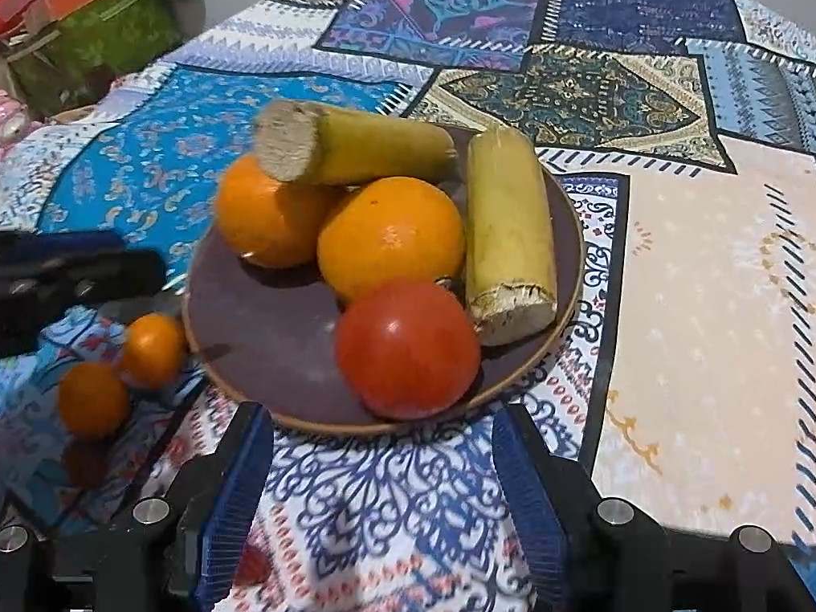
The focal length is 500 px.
Please say whether the red tomato at pixel (409, 357) appears left or right of the brown plate at pixel (257, 327) in the photo.
Answer:
right
If the gripper picked up the red tomato at pixel (409, 357), would it bring it closer to the camera or farther from the camera to place it at the brown plate at pixel (257, 327)?
Answer:
farther
If the fingers spread to 8 cm, is the red tomato at pixel (409, 357) too wide for them?
Answer:
no
